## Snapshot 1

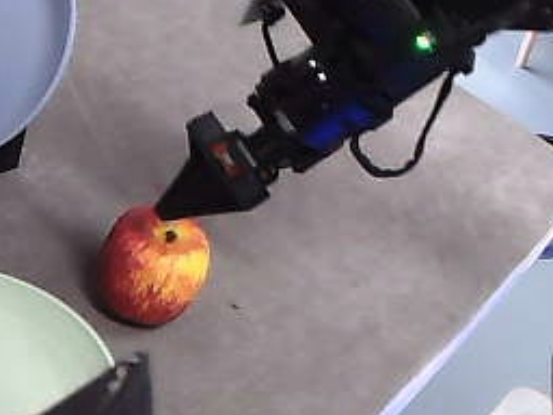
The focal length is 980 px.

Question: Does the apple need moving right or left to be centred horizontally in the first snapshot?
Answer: right

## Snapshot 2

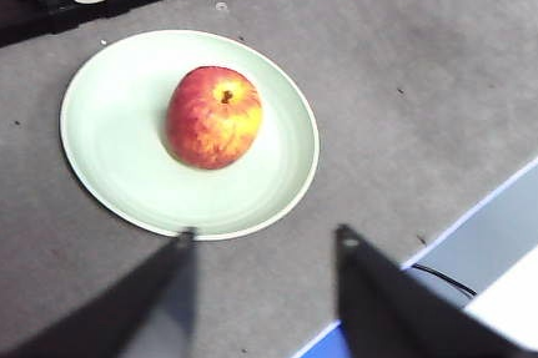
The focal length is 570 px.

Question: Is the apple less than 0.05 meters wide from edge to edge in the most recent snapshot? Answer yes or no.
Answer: No.

